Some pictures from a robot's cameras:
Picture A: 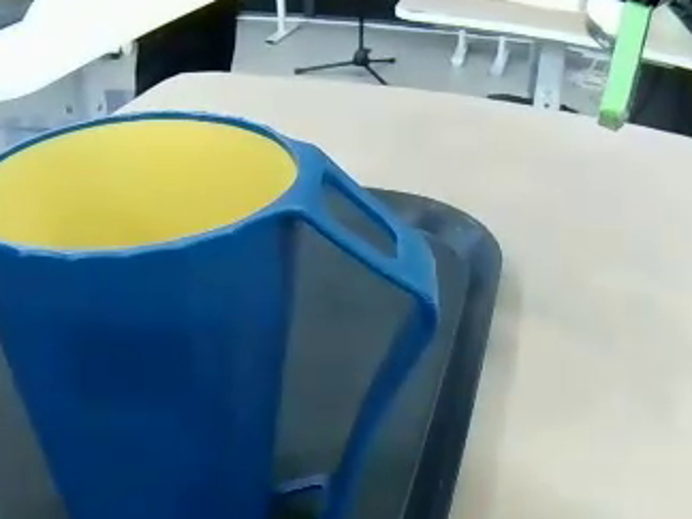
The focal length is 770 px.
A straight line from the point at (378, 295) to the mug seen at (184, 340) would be 8in long.
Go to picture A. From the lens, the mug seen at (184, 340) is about 6in away.
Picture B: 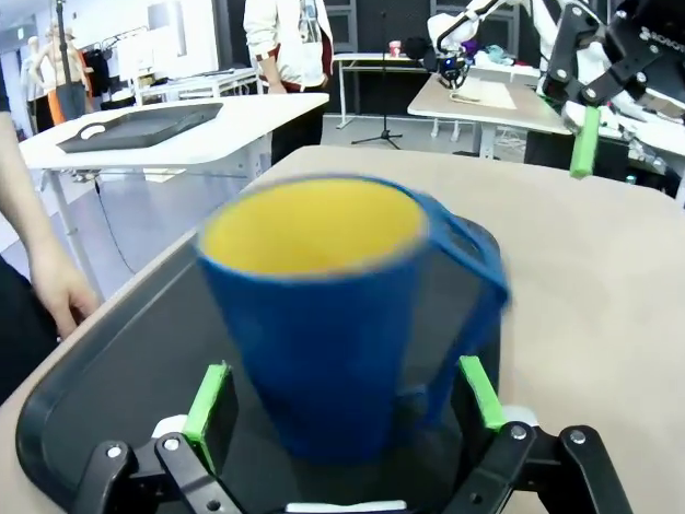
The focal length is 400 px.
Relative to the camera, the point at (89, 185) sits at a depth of 123in.
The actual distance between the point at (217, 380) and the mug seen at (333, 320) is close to 2in.
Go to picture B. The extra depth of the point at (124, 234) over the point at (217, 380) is 83in.
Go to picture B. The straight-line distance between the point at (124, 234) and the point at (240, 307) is 99in.
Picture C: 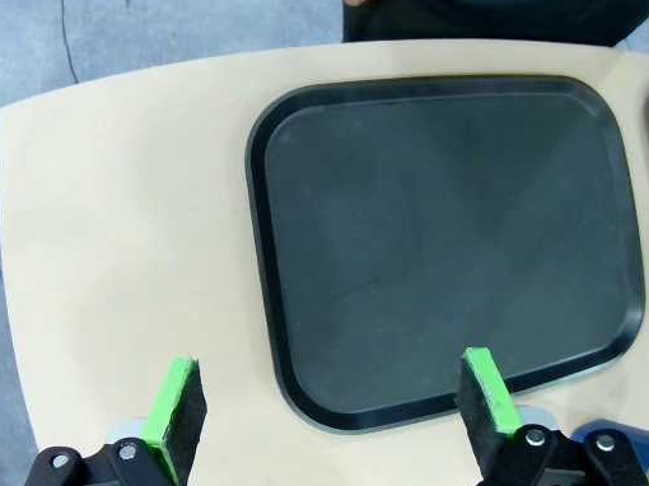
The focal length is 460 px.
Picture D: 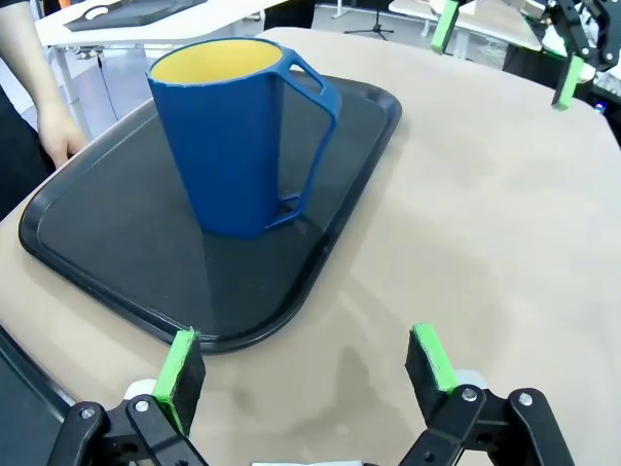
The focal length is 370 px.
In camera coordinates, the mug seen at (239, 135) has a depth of 7in.
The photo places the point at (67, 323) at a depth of 8in.
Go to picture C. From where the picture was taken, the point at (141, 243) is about 13in away.
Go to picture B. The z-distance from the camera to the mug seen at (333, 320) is 4in.
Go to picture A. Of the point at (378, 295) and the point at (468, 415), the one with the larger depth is the point at (378, 295).
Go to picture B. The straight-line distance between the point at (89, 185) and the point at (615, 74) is 154in.
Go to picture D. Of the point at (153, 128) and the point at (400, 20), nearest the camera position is the point at (153, 128).
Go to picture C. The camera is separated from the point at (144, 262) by 13in.
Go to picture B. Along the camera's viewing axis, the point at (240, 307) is 4in out.
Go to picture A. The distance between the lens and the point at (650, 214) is 17in.
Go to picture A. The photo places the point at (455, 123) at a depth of 22in.
